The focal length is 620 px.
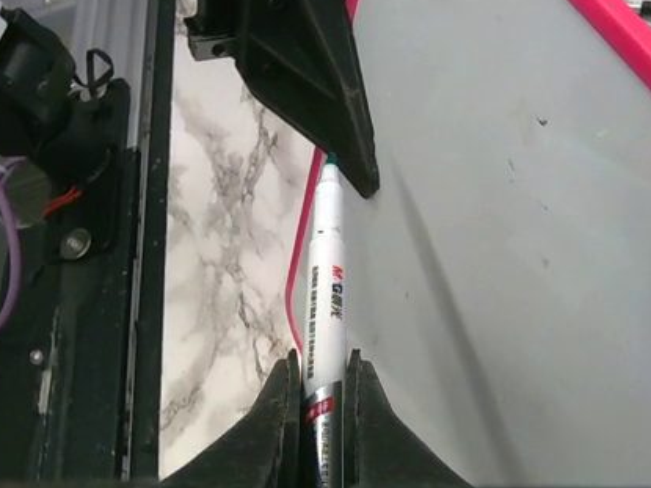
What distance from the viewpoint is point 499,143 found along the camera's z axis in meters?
0.164

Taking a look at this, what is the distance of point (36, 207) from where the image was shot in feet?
1.925

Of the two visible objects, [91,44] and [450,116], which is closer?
[450,116]

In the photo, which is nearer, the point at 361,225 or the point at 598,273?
the point at 598,273

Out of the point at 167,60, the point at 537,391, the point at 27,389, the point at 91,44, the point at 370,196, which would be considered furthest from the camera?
the point at 91,44

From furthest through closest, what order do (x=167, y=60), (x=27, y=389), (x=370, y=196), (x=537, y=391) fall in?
(x=167, y=60) → (x=27, y=389) → (x=370, y=196) → (x=537, y=391)

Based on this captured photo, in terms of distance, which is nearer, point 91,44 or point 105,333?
point 105,333

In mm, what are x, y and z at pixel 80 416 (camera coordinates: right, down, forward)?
(-184, 130, 463)

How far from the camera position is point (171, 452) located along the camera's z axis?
1.393ft

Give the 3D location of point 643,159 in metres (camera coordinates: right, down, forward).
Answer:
(0.064, -0.017, 0.122)

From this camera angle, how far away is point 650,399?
0.428 feet

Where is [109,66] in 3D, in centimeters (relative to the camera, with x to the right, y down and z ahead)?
(-22.0, -18.0, 65.4)

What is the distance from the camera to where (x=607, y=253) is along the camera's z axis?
0.135 metres

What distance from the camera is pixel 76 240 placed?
1.779 feet

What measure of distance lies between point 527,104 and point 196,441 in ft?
1.150

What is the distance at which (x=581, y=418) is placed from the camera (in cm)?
15.3

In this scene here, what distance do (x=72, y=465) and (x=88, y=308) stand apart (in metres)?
0.127

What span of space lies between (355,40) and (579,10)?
11.1 cm

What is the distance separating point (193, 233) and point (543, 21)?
41.0 cm

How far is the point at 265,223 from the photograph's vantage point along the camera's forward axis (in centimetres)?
49.7

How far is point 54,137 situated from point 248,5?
1.114ft

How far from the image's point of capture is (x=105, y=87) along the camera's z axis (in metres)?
0.631

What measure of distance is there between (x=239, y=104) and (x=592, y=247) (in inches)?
18.56
